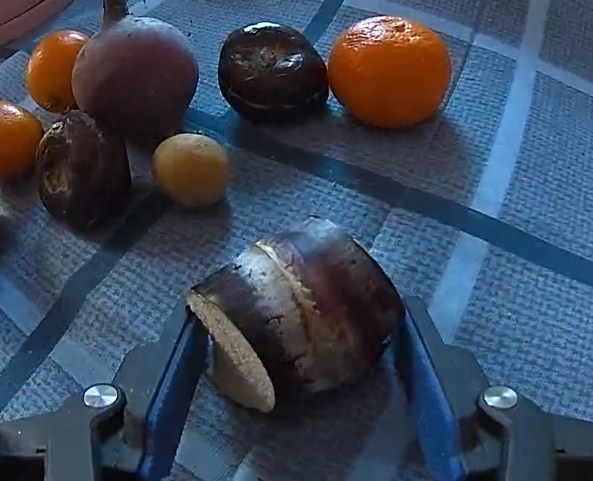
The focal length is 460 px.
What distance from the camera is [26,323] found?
0.433ft

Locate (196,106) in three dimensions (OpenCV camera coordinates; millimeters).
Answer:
(-43, -57, 187)

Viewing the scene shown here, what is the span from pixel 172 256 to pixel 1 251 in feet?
0.239

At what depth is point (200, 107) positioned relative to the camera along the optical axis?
7.32 inches

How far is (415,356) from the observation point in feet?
0.311

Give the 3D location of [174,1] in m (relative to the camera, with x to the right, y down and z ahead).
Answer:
(-0.073, -0.140, 0.237)

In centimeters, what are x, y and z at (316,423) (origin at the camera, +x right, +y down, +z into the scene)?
(0.5, 4.8, 11.3)

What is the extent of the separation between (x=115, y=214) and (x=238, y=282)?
80mm

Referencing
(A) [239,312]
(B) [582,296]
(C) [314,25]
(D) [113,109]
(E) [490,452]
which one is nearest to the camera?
(E) [490,452]

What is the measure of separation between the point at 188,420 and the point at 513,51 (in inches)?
8.11

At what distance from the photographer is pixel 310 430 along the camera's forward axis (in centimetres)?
11.2

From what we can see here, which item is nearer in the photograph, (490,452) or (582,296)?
(490,452)

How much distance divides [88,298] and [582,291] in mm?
159

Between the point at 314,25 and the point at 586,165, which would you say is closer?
the point at 586,165

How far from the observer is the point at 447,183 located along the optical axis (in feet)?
0.505

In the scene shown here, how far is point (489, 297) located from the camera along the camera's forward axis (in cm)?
12.9

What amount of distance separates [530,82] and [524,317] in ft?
0.380

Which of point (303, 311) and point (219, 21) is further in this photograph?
point (219, 21)

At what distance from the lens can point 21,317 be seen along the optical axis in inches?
5.25

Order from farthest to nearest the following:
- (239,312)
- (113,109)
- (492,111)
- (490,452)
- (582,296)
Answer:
(492,111)
(113,109)
(582,296)
(239,312)
(490,452)

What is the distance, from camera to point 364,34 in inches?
6.00

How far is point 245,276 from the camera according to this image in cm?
10.0

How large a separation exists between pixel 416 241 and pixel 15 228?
5.82 inches
